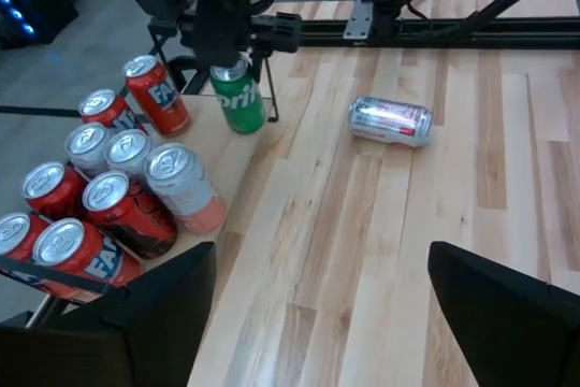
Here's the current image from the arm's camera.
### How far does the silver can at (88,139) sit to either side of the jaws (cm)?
Left 27.2 cm

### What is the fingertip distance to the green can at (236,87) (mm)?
439 mm

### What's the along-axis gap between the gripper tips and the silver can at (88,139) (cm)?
34.4 cm

